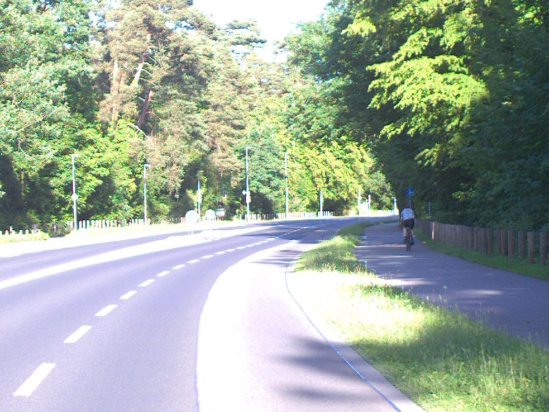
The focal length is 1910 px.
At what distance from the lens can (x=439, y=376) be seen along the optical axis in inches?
688

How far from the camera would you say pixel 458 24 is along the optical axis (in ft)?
255

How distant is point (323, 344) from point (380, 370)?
3.48m

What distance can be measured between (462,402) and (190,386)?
8.74 feet

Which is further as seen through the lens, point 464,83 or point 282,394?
point 464,83

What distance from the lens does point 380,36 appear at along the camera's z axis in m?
77.3

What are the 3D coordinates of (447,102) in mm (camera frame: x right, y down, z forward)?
(6346, -3770, 70544)

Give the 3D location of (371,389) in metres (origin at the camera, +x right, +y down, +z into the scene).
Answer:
(0.85, 1.61, 16.89)

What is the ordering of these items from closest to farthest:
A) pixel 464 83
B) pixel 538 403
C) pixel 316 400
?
1. pixel 538 403
2. pixel 316 400
3. pixel 464 83

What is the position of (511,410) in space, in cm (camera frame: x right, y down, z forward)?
(180, 154, 1458)

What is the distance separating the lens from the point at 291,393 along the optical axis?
1626 centimetres

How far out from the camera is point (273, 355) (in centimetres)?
2024

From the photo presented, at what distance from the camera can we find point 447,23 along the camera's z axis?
247ft

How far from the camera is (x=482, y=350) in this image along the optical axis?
19.8 metres

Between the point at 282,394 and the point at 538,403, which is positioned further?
the point at 282,394

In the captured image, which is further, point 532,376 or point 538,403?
point 532,376

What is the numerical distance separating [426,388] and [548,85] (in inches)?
1170

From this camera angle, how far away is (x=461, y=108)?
6980 centimetres

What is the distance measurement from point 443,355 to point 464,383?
257 cm

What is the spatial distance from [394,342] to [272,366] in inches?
122

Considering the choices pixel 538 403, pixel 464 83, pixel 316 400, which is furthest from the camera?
pixel 464 83

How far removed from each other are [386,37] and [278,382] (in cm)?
6061

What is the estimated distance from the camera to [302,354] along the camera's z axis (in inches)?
814
